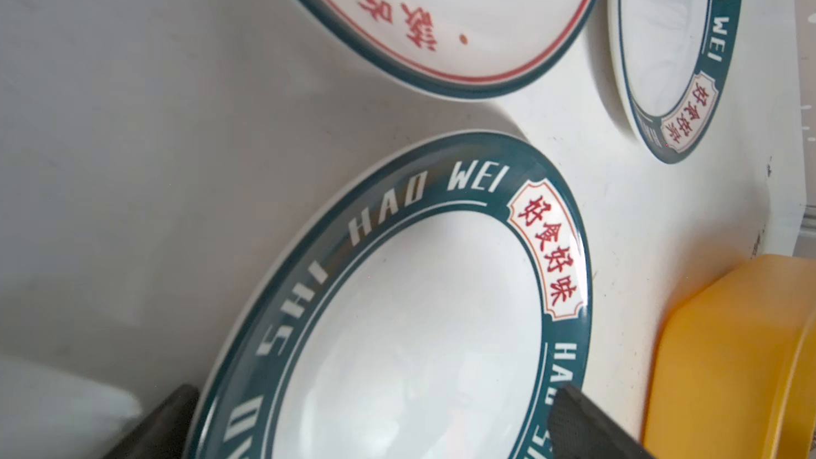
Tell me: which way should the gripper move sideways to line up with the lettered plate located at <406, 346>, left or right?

right

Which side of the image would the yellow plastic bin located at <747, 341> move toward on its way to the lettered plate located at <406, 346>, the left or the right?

left

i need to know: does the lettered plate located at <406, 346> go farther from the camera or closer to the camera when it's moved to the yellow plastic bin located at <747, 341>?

farther

